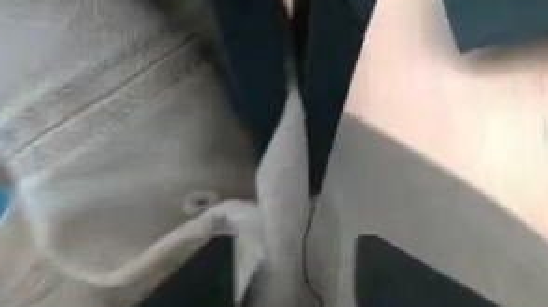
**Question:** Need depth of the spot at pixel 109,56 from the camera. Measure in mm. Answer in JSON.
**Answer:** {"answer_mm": 124}

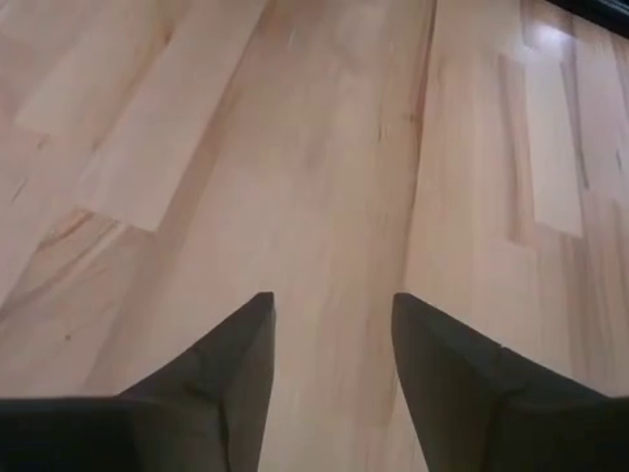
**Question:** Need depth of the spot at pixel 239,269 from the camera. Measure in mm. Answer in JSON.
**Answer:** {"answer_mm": 220}

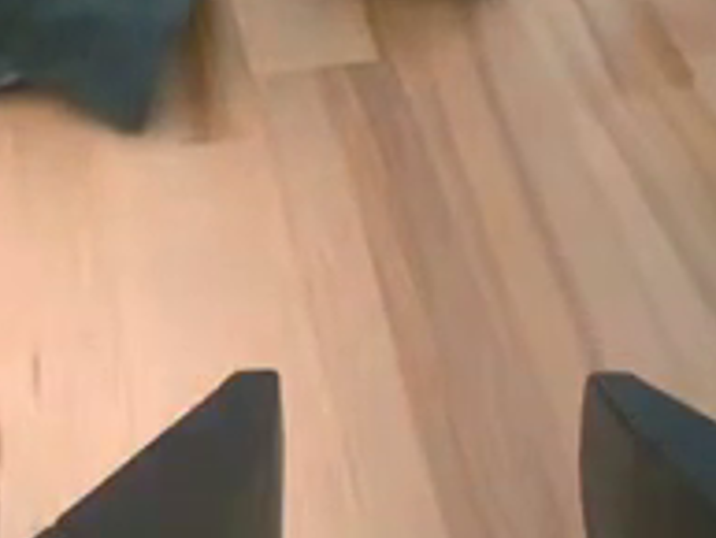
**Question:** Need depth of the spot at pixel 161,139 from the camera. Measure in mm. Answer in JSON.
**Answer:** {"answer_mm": 359}

